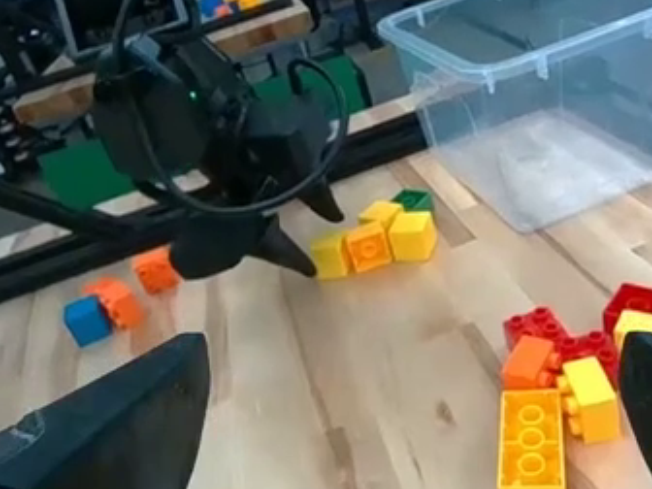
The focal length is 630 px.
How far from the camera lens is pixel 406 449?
364 mm

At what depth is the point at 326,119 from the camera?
17.91 inches

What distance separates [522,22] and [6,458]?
677 millimetres

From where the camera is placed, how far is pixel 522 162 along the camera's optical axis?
1.548 ft

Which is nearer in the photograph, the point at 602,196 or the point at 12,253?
the point at 602,196

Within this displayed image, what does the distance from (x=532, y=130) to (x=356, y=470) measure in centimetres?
27.1

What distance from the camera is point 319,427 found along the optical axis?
40.1 cm

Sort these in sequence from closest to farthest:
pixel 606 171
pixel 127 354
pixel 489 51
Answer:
pixel 606 171 < pixel 127 354 < pixel 489 51

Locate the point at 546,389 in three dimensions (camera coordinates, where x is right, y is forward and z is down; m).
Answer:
(0.122, 0.339, 0.080)

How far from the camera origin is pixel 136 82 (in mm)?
362

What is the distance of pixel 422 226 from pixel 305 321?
121mm

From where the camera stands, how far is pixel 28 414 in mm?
509

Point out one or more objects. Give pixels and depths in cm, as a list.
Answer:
- yellow cubes (377,237): 52.5 cm

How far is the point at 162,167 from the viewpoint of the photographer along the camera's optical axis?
1.257 feet

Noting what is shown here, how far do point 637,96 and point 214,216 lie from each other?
32.6 centimetres

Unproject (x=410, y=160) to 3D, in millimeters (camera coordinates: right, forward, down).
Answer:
(94, 697, -93)

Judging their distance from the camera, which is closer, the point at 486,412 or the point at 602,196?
the point at 486,412

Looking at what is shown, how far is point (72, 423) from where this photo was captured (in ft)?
0.238
